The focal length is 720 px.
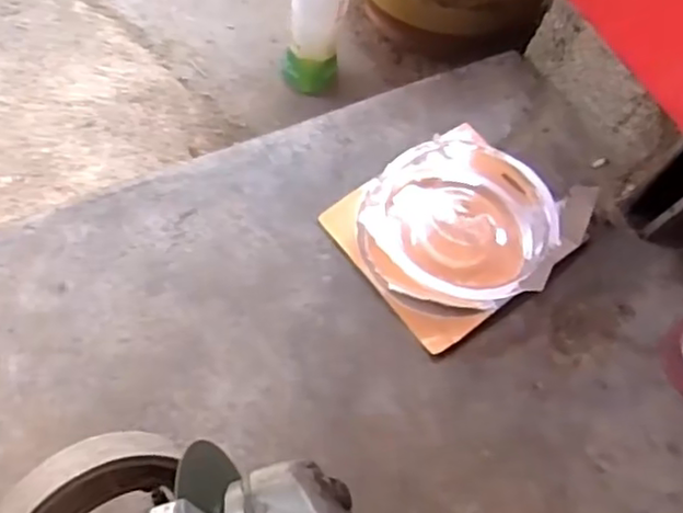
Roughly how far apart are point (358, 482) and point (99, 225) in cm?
29.9

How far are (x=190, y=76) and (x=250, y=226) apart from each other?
28.6cm

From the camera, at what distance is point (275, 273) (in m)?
0.620

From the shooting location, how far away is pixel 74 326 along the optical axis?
572 mm

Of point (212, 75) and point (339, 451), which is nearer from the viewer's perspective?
point (339, 451)

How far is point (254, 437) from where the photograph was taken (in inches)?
22.03

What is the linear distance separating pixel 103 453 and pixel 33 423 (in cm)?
20.1

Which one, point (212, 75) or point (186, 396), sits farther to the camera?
point (212, 75)

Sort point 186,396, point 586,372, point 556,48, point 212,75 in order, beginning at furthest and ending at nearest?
1. point 212,75
2. point 556,48
3. point 586,372
4. point 186,396

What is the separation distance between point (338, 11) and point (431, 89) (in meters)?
0.124

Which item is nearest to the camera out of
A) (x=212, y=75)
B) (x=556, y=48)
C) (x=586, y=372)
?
(x=586, y=372)

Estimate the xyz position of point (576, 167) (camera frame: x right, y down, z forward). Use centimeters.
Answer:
(22.5, -8.9, 71.5)

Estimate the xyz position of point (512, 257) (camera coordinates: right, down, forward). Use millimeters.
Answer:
(147, -2, 646)

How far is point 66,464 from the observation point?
37.5 centimetres

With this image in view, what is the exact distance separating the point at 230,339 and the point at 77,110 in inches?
11.98

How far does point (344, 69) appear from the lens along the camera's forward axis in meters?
0.858

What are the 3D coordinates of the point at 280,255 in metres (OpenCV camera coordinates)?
(-0.054, -0.002, 0.626)

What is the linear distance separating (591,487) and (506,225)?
0.705 feet

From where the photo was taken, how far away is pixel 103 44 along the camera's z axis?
30.35 inches

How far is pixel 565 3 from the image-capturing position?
0.684 meters

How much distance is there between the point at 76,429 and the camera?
0.546 meters

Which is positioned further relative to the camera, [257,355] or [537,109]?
[537,109]

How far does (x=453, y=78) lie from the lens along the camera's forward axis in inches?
28.99
